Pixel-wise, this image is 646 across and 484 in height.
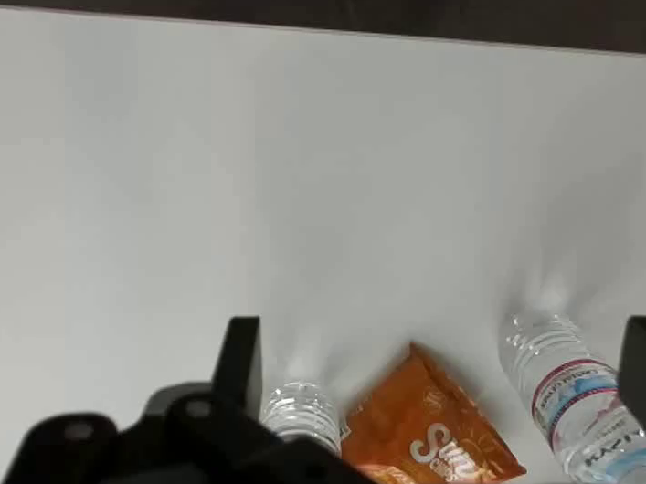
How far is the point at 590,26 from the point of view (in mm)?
1318

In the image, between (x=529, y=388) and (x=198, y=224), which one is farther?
(x=198, y=224)

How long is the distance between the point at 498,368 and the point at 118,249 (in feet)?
1.021

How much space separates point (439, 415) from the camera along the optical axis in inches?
20.36

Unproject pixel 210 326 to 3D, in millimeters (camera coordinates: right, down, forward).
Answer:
(-88, 66, 521)

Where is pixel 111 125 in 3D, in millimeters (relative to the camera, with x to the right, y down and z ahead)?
(-148, -82, 473)

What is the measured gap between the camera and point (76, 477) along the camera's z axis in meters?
0.095

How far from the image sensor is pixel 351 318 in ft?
1.706

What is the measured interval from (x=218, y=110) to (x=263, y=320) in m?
0.162

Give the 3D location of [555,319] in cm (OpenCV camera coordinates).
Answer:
(17.5, 5.8, 50.4)

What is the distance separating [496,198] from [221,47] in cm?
22.2

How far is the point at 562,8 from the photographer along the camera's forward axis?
4.290ft

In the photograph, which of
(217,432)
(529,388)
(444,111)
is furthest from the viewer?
(444,111)

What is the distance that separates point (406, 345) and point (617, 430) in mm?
192

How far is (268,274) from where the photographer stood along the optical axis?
0.508 meters

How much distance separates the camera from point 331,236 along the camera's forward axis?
1.639 feet

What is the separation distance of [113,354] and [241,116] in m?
0.215

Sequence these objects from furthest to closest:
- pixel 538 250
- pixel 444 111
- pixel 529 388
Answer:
pixel 538 250, pixel 444 111, pixel 529 388

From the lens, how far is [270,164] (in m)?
0.483

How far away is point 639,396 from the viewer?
0.497 ft

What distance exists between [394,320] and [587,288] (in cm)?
15.0

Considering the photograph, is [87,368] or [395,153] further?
[87,368]
